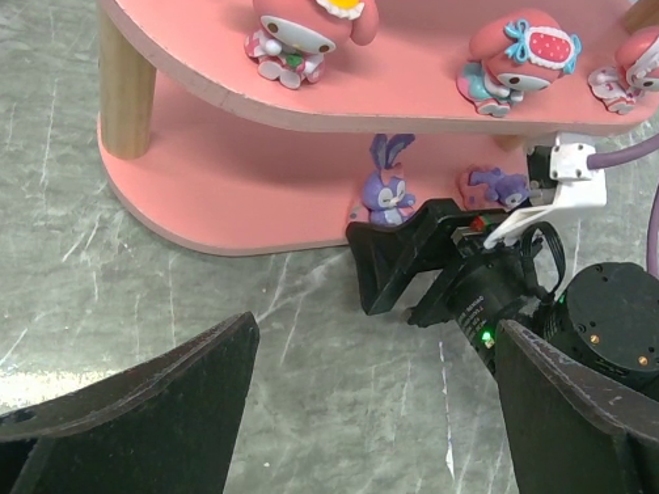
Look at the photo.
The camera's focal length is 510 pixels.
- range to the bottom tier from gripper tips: 27.1 centimetres
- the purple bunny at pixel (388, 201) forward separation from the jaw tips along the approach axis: 20.4 centimetres
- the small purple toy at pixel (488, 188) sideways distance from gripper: 8.7 centimetres to the right
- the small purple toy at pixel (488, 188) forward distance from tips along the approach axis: 26.7 centimetres
